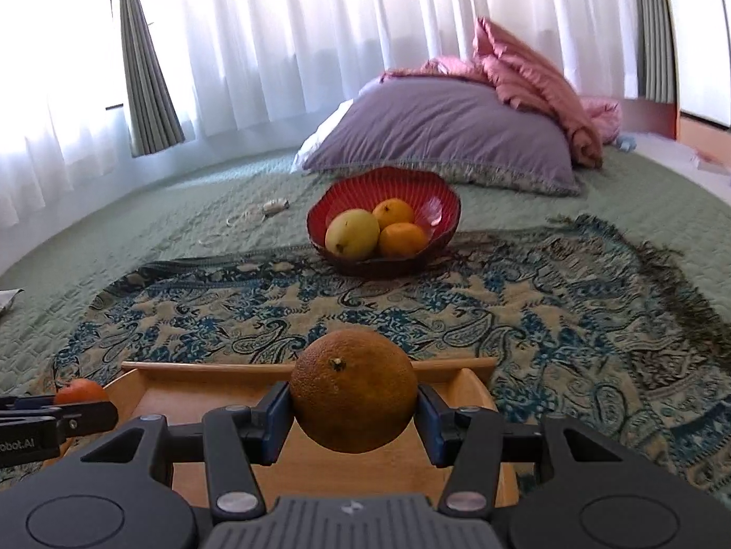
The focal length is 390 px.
[request] Out of the yellow-green fruit near 353,231 and the brownish fruit near 353,383, which one is the farther away? Tell me briefly.
[reply] The yellow-green fruit lies farther out.
[request] The red bowl width? Tell me briefly.
[reply] Around 216 mm across.
[request] Tell me how wide the brownish fruit near 353,383 is. Tell me briefly.
[reply] Best guess: 40 mm.
[request] Does a 100 mm opening suffice to grasp the yellow-green fruit near 353,231 across its width?
[reply] yes
[request] closer to camera: the wooden tray or the red bowl? Tell me briefly.
[reply] The wooden tray is nearer.
